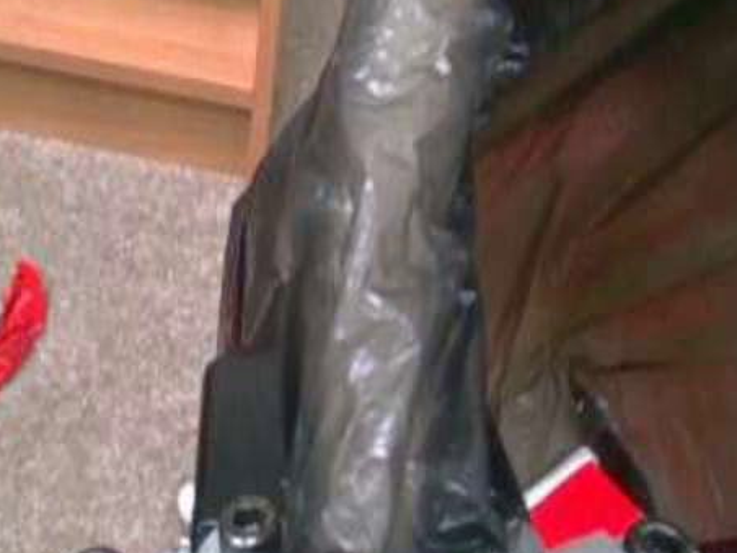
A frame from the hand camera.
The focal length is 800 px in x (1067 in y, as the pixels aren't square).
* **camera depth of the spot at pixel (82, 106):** 57 cm
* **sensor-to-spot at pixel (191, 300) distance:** 53 cm
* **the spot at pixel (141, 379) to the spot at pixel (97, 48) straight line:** 18 cm
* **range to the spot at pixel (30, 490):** 44 cm
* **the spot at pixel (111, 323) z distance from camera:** 51 cm
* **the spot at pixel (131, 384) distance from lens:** 49 cm
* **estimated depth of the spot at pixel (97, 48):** 55 cm
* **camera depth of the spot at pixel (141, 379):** 49 cm
